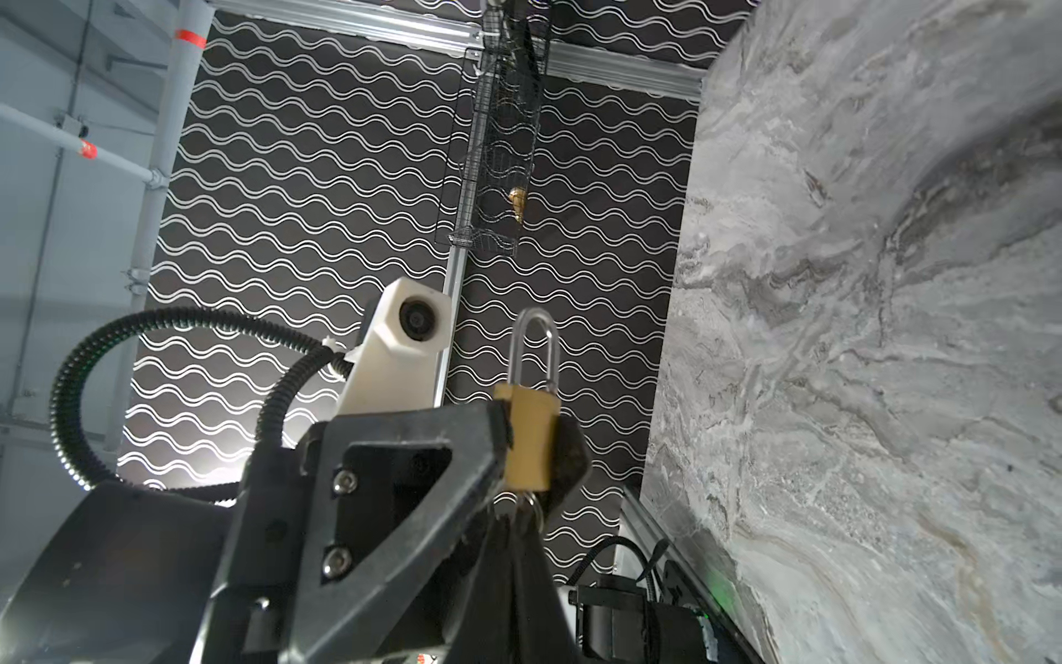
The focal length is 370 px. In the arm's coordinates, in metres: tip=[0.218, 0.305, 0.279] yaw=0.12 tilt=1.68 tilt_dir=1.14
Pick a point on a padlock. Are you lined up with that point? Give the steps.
Padlock: at (532, 404)
Going straight down, the gripper lands at: (508, 534)
Error right in the picture ≈ 0.031 m
Error up in the picture ≈ 0.003 m
Picture right, in the arm's axes = (cos(yaw), sin(yaw)) = (cos(0.12), sin(0.12)) = (0.993, 0.120)
Picture up, in the arm's axes = (-sin(yaw), cos(yaw)) = (-0.120, 0.993)
Move = error right × picture right + error up × picture up = 0.031 × (0.993, 0.120) + 0.003 × (-0.120, 0.993) = (0.030, 0.007) m
Target = tip + move = (0.218, 0.305) + (0.030, 0.007) = (0.248, 0.312) m
Length of the move = √(0.030² + 0.007²) = 0.031 m
Lined up (within 0.02 m)? 0.031 ≥ 0.02, so no
